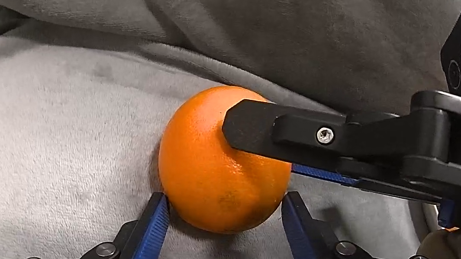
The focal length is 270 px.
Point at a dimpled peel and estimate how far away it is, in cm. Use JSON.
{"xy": [220, 164], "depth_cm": 9.9}
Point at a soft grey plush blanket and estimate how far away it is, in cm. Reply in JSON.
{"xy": [28, 144], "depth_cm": 11.4}
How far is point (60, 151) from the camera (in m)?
0.121
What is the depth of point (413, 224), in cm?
19.3
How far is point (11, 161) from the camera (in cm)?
10.4
